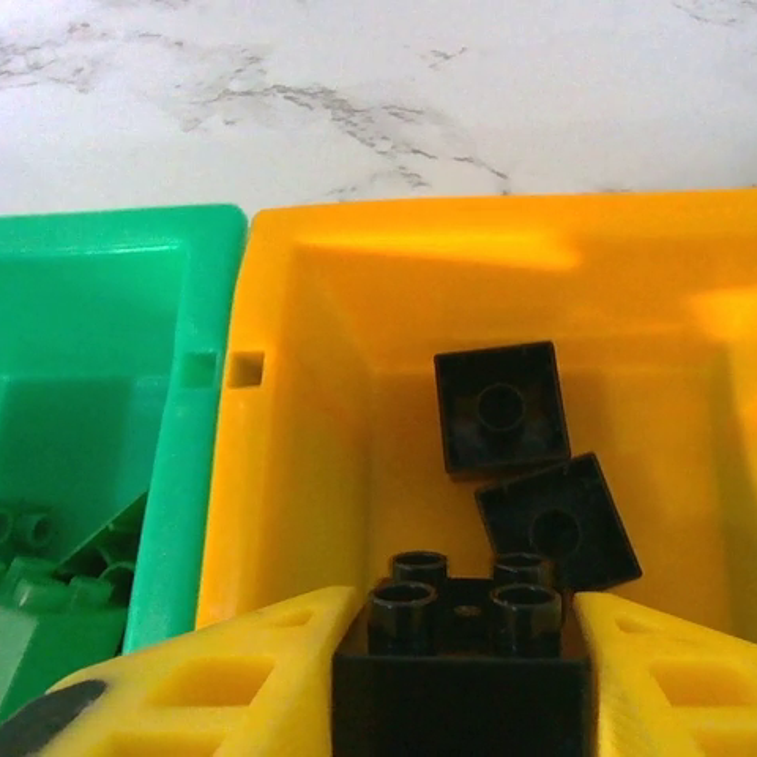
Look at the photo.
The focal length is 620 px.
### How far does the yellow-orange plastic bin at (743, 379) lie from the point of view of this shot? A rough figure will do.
The yellow-orange plastic bin at (743, 379) is at a depth of 15 cm.

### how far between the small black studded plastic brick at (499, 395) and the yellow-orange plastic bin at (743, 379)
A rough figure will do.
Measured in 3D, the distance from the small black studded plastic brick at (499, 395) to the yellow-orange plastic bin at (743, 379) is 6 cm.

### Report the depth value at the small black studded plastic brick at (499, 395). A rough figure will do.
The small black studded plastic brick at (499, 395) sits 16 cm from the camera.

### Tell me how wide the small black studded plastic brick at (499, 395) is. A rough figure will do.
The estimated width of the small black studded plastic brick at (499, 395) is 3 cm.

